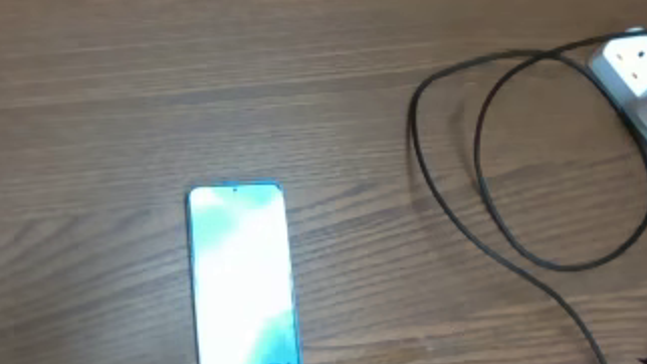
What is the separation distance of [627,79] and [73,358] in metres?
0.537

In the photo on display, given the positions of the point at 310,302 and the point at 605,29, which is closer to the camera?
the point at 310,302

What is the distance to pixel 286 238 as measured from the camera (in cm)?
51.2

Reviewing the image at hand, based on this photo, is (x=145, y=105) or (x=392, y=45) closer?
(x=145, y=105)

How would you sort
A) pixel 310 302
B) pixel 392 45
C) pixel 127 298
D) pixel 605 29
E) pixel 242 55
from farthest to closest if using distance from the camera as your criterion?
pixel 605 29 > pixel 392 45 > pixel 242 55 > pixel 310 302 > pixel 127 298

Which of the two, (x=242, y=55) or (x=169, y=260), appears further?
(x=242, y=55)

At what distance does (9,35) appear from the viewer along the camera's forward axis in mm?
495

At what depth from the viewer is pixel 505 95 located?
61.4 cm

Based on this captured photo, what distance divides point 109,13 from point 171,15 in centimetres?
5.1

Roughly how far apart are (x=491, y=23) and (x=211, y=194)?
318 mm

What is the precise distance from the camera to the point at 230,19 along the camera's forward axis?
55.4 centimetres

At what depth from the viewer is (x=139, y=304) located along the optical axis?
474 mm

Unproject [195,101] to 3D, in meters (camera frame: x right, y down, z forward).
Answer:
(-0.104, -0.065, 0.526)

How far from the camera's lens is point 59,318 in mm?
455

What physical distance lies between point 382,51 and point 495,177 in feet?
0.491

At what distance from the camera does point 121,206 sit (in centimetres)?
48.8

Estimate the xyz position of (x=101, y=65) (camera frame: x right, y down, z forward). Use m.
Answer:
(-0.178, -0.093, 0.511)

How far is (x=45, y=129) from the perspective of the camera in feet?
1.593

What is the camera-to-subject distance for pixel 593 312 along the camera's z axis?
1.917 feet

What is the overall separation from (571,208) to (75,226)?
427 millimetres

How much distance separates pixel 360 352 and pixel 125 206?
215 mm

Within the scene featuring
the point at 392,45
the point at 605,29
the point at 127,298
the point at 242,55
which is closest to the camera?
the point at 127,298

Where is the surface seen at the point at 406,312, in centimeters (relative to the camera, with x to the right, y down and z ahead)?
(6.6, 10.5, 53.4)
